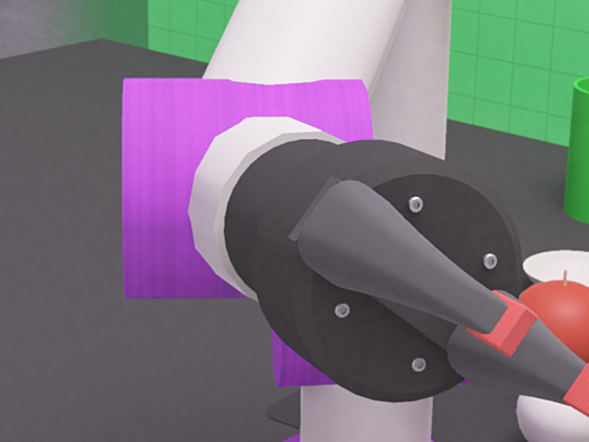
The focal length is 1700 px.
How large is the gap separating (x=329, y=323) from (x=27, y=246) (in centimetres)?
84.5

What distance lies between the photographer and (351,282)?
51.3 centimetres

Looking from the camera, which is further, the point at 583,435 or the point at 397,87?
the point at 583,435

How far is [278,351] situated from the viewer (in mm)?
870

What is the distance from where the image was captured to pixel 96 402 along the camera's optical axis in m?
1.079

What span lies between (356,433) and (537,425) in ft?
0.525

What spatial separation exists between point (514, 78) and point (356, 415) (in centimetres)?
97.7

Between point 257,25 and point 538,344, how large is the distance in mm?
260

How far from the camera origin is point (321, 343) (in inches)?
21.29

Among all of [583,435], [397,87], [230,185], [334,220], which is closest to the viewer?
[334,220]

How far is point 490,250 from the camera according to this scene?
1.822ft

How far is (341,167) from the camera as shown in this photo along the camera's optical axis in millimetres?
552

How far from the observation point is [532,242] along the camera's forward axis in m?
1.389

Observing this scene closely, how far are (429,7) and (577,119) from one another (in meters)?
0.634

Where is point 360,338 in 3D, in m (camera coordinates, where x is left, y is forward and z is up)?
(-0.021, 0.545, -0.038)

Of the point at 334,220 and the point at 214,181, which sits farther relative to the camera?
the point at 214,181

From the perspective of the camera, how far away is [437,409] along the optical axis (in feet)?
3.537

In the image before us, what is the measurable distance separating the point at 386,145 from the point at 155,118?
13.3 centimetres

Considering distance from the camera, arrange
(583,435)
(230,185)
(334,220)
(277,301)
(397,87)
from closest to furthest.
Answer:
1. (334,220)
2. (277,301)
3. (230,185)
4. (397,87)
5. (583,435)

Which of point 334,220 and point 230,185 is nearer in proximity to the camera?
point 334,220

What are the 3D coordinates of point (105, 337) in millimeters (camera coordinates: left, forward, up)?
(131, 1180, -81)

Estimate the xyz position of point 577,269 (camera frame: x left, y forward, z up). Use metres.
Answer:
(-0.218, 1.307, -0.037)

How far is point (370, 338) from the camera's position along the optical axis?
546 mm
